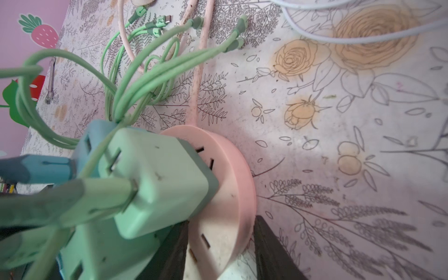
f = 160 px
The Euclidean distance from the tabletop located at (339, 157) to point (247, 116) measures 2.5 inches.
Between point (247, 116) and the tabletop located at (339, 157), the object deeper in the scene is point (247, 116).
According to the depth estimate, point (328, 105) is 3.8 inches from the camera.
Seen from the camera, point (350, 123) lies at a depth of 3.6 inches.
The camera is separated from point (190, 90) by 6.3 inches.
